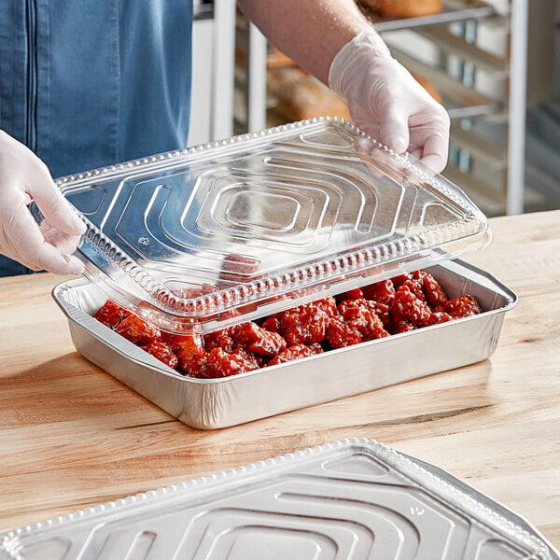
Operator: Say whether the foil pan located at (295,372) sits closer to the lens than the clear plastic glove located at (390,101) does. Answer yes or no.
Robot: yes
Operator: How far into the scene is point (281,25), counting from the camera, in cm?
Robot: about 154.3 cm
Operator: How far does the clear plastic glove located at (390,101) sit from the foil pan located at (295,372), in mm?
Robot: about 333 mm
